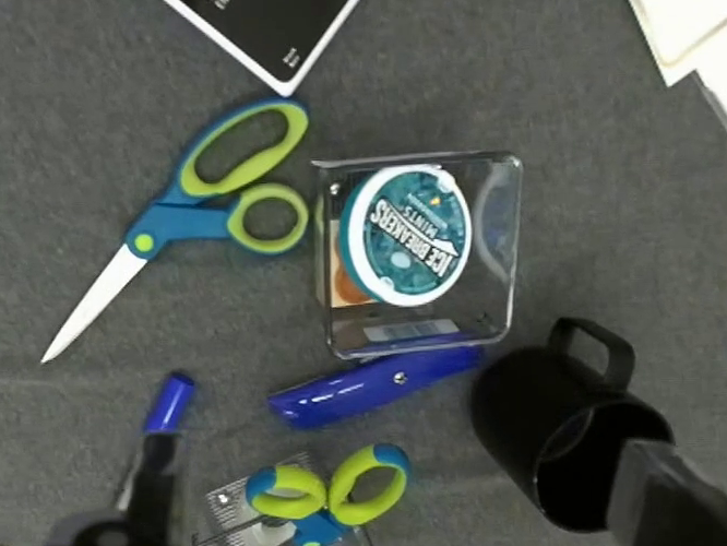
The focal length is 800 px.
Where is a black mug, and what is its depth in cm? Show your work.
Pixel: (557, 412)
Endpoints: (511, 478), (631, 375)
Size in pixels = √((631 - 511)² + (478 - 375)²) = 158 px
Real size ≈ 8.7 cm
Depth = focal length · real size / size in pixels = 800 · 8.7 / 158 = 44.1 cm
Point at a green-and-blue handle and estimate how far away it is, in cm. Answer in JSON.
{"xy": [174, 221], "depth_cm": 45.2}
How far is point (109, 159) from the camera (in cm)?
44.4
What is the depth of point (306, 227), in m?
0.472
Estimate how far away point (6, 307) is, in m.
0.468
